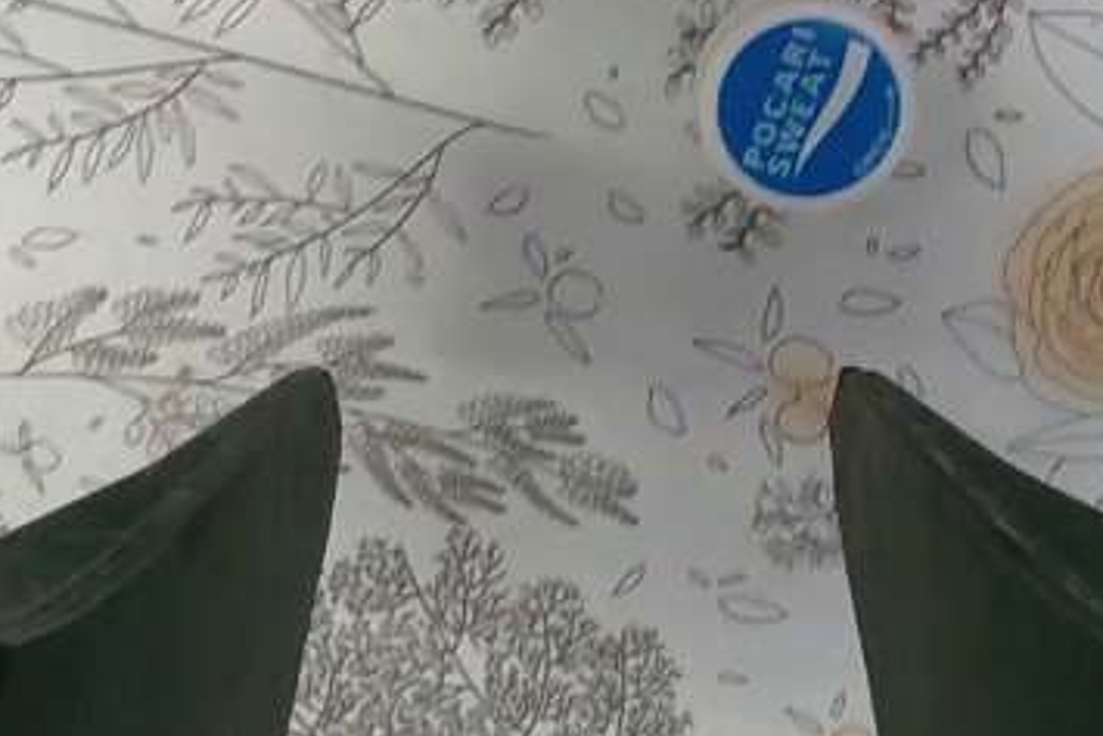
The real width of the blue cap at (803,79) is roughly 2.8 cm.
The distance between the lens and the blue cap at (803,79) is 16.4 cm.
